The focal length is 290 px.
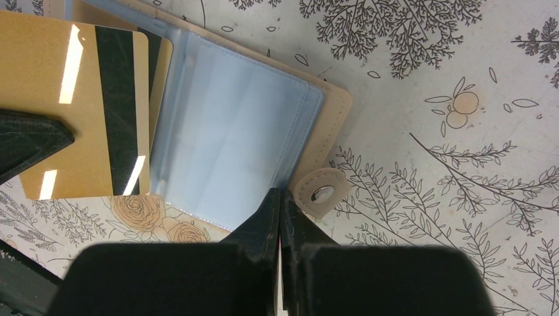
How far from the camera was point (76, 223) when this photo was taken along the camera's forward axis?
0.667 feet

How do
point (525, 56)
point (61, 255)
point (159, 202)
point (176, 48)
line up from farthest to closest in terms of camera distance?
point (61, 255)
point (159, 202)
point (176, 48)
point (525, 56)

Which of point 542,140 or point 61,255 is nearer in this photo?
point 542,140

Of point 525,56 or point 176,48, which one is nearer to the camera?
point 525,56

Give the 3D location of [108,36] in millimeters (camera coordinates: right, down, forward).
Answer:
(-72, -52, 117)

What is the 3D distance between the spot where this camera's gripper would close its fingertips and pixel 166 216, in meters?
0.082

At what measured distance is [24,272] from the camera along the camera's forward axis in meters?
0.236

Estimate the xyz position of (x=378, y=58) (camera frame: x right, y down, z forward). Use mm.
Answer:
(42, -45, 123)

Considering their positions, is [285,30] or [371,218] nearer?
[285,30]

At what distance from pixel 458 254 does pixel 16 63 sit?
0.501 ft

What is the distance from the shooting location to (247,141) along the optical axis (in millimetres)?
145

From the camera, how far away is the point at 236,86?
13.6 cm

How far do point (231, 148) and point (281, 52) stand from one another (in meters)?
0.053

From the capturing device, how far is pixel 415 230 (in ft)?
0.483

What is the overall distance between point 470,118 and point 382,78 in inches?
1.67

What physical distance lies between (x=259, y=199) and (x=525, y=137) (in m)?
0.125

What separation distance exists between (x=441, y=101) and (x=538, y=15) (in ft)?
0.140

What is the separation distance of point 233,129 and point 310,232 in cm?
7.6

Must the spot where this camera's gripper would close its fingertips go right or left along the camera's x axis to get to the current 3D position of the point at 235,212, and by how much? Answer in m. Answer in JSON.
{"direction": "left", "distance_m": 0.026}

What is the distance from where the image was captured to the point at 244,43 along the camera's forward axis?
0.134 metres

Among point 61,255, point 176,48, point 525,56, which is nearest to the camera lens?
point 525,56

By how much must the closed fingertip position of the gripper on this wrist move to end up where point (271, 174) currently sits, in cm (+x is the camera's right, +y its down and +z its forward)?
(-0.5, -1.1, -0.1)

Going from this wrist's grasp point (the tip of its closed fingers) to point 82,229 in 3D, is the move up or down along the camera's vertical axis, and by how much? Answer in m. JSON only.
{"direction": "down", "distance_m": 0.031}

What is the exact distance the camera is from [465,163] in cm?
13.0

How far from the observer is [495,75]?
0.380 feet

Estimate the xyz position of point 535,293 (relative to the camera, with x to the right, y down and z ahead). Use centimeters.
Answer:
(13.0, 6.8, 14.5)

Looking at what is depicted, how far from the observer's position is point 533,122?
11.9 cm
